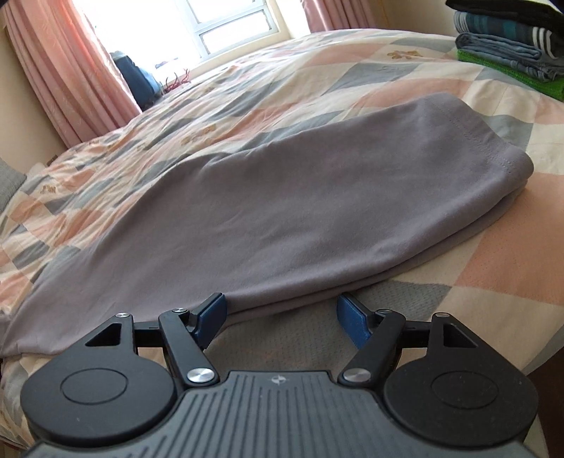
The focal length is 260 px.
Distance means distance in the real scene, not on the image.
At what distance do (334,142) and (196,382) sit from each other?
22.6 centimetres

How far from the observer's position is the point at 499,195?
130 mm

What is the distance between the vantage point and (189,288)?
0.194 meters

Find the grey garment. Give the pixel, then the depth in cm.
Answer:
[282,218], 20.6 cm

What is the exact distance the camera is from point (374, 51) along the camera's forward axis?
461 millimetres

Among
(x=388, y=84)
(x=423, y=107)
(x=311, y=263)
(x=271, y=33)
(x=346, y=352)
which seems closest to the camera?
(x=346, y=352)

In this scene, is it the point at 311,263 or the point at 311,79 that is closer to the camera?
the point at 311,263

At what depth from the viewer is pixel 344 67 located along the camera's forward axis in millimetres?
446

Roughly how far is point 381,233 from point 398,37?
670mm

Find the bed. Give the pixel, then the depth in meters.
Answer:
(493, 268), 0.128 meters

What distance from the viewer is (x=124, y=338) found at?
64 millimetres

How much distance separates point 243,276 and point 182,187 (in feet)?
0.502

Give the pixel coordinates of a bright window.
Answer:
(229,24)

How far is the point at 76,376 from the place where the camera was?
4.2 centimetres

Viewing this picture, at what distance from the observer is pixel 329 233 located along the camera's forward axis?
0.588ft

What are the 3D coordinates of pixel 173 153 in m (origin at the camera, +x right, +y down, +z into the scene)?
(-0.219, -0.175, 0.487)

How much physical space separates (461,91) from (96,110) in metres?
2.177

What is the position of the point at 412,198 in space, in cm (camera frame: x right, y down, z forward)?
(9.5, -2.9, 17.0)

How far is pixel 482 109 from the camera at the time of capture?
0.236m

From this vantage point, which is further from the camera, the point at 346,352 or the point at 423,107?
the point at 423,107
